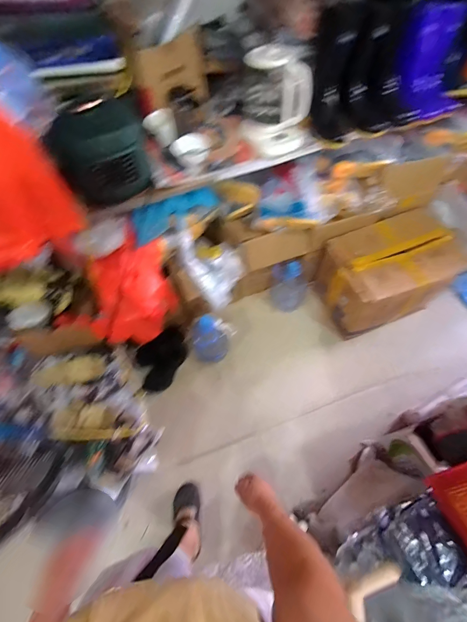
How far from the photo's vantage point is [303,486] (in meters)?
1.255

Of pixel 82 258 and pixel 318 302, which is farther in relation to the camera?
pixel 318 302

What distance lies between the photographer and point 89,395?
1240 millimetres

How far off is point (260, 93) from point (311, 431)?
1262 millimetres

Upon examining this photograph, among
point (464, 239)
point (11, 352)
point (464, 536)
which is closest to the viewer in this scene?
point (464, 536)

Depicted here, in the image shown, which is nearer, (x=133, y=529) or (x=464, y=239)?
(x=133, y=529)

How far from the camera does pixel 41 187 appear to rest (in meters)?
0.638

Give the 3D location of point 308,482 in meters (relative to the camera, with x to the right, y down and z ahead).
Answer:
(0.293, 0.672, 1.267)

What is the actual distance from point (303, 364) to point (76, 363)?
36.95 inches

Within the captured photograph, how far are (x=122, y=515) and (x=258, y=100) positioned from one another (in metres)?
1.555

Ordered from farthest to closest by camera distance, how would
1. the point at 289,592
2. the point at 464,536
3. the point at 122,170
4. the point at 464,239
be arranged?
1. the point at 464,239
2. the point at 122,170
3. the point at 464,536
4. the point at 289,592

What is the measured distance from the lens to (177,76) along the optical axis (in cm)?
101.5

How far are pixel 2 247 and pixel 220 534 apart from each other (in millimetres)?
1195

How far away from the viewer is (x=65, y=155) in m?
0.820

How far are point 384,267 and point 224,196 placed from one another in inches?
26.96

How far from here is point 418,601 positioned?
71.7 centimetres

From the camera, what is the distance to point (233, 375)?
147.5cm

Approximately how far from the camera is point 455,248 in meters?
1.412

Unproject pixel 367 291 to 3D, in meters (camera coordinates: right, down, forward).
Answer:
(0.512, -0.073, 1.241)

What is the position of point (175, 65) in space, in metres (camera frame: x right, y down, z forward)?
(-0.177, -0.752, 0.991)

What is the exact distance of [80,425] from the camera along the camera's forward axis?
3.831 feet

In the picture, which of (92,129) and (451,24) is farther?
(451,24)

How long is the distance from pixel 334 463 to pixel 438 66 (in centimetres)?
150.2
